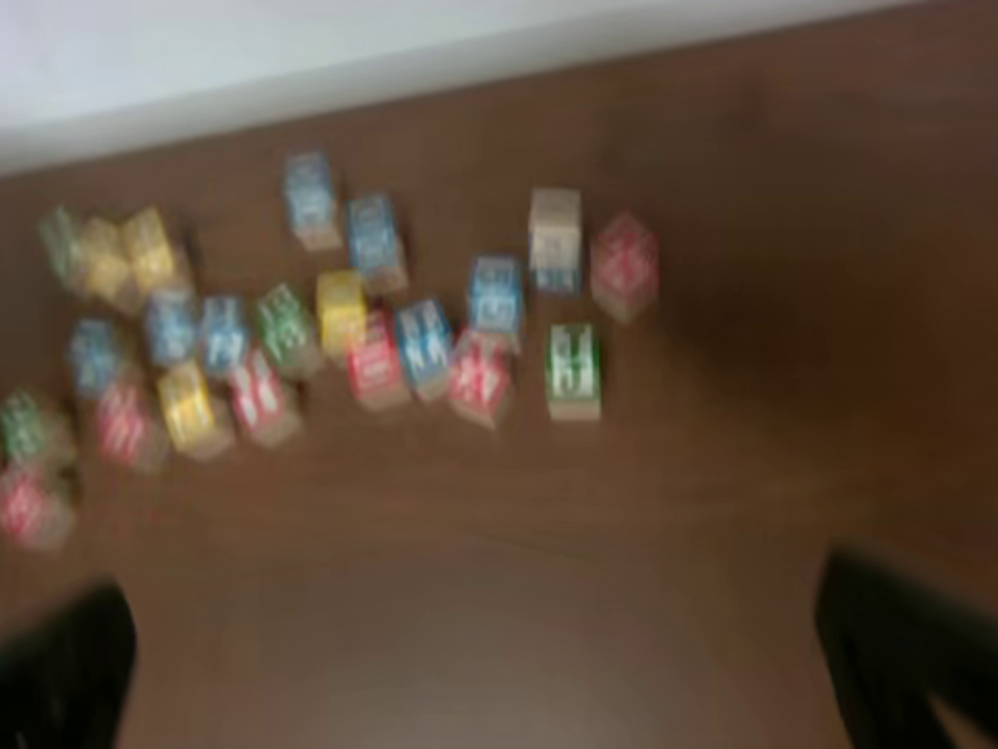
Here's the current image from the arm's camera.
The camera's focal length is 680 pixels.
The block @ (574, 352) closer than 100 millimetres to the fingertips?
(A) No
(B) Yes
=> A
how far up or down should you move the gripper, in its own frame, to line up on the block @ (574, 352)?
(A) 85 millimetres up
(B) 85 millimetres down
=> B
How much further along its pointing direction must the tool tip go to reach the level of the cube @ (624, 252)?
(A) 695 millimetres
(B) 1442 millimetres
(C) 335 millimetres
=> C
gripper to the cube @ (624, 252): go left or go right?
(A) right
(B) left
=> A
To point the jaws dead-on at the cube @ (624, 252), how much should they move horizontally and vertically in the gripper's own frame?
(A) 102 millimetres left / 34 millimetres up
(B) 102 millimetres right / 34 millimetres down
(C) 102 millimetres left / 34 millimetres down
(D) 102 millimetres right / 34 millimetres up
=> B
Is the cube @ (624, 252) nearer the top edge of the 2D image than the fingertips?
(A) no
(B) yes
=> B
